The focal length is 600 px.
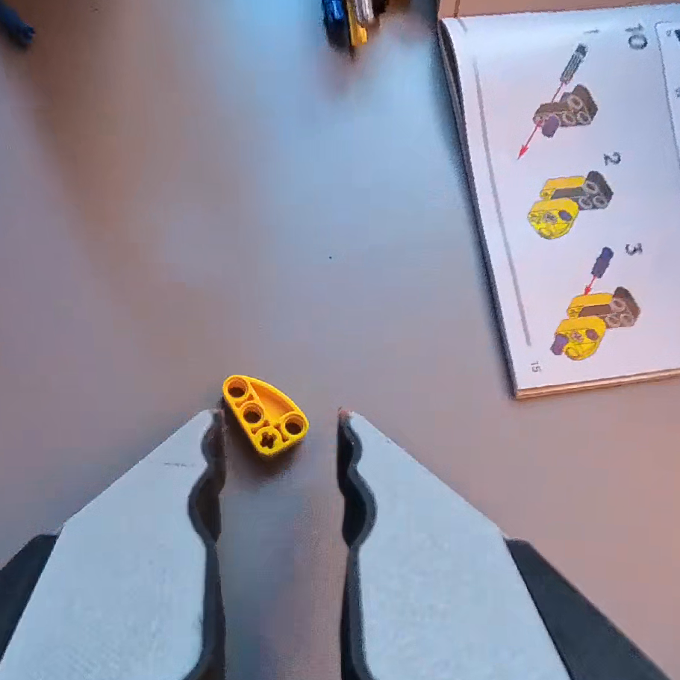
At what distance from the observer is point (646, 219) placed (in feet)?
0.673

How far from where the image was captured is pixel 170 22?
0.203 metres

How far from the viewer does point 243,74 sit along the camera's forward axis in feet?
0.660

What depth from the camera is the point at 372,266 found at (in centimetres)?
18.6

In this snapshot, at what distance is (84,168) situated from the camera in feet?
0.592

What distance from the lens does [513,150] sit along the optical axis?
204 mm

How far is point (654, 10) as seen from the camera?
0.756 ft

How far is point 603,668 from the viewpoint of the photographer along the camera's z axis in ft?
0.229

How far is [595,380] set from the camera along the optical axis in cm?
18.4
